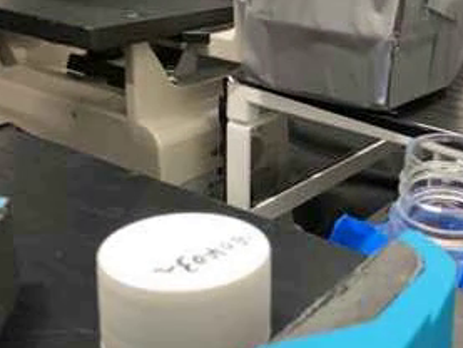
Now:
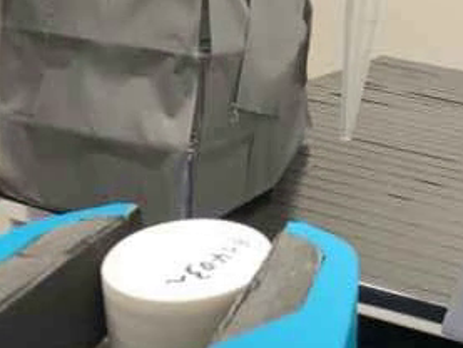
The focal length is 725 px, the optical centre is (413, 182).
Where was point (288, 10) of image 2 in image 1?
out of view
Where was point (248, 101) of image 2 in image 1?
[436, 3]
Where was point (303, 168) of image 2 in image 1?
out of view
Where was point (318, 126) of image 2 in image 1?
out of view
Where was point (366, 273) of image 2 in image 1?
out of view
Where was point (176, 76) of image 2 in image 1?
out of view
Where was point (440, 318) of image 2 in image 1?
out of view
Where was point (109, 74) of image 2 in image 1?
out of view
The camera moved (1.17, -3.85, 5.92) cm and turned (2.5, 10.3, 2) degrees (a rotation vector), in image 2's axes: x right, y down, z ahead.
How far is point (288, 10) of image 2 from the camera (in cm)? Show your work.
Same point in image 1: out of view, so can't triangulate
Depth by eye ≈ 32.5 cm
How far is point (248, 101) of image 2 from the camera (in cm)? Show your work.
Same point in image 1: (436, 3)
Lens distortion: small
Corrected for the turn = (436, 3) rotated by (-2.5, -10.3, -2) degrees = (300, 36)
Disparity in y = 36 - 101 = -65 px
Pixels from centre = 36 - 182 = -146 px
Depth = (focal length × move down - pixels from centre × move ahead) / disparity = (725 × (-3.85) - (-146) × 5.92) / (-65) = (-2791.25 - (-864.32)) / (-65) = -1926.93 / (-65) = 29.6 cm
